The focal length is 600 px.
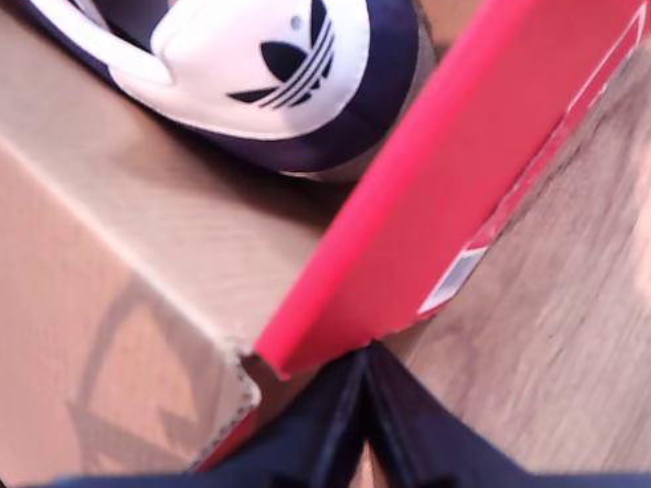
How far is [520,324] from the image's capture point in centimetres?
18.3

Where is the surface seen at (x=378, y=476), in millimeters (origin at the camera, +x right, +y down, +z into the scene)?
(10, 43, 112)

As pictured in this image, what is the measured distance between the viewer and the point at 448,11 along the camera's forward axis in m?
0.192

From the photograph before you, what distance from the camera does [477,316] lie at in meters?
0.189

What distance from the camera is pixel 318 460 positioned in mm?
84

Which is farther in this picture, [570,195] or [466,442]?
[570,195]

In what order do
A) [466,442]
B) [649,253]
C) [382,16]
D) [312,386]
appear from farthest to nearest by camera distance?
[649,253] > [382,16] > [312,386] > [466,442]

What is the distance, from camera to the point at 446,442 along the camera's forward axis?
8.6cm

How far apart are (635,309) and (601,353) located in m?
0.016

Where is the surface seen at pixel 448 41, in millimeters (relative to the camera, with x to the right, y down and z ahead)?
(40, -66, 192)

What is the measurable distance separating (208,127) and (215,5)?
2.8 centimetres

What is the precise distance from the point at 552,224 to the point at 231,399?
0.125 metres

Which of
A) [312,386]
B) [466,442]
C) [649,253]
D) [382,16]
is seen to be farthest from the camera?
[649,253]

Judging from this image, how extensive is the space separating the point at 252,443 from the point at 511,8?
0.231 ft

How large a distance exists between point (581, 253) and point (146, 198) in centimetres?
12.5

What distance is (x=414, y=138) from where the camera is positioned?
0.081m

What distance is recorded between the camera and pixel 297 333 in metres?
0.086

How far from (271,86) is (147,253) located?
0.045 m

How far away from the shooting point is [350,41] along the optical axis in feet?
0.409

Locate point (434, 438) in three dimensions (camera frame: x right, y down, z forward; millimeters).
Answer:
(16, 28, 88)

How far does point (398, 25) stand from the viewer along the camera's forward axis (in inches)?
5.26

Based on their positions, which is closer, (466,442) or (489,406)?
(466,442)
